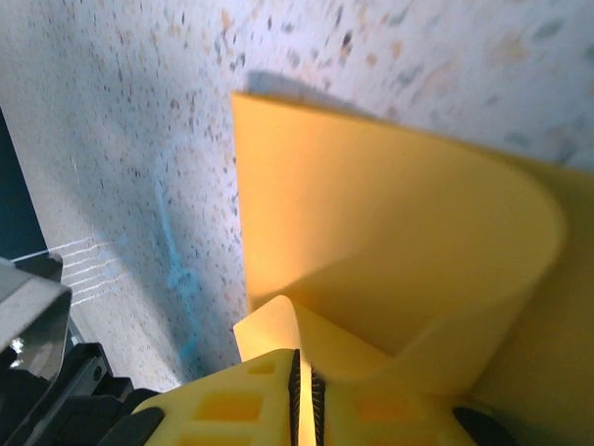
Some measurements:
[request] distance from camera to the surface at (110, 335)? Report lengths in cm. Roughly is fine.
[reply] 35cm.
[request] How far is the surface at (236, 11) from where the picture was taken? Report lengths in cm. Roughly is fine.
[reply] 8cm.
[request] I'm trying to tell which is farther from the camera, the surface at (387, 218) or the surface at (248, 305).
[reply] The surface at (248, 305).
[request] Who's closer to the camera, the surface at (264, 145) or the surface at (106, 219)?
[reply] The surface at (264, 145).
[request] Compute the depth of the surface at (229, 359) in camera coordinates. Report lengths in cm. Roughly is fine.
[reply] 14cm.
